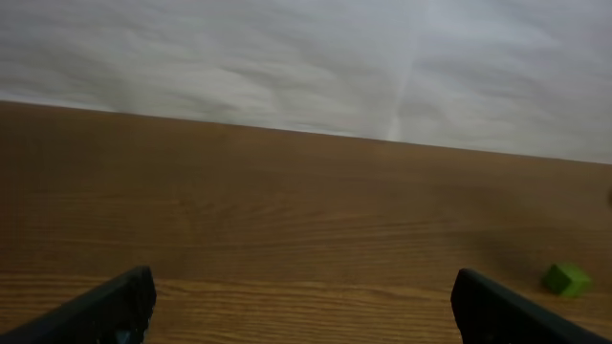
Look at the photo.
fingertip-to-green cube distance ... 39.3 centimetres
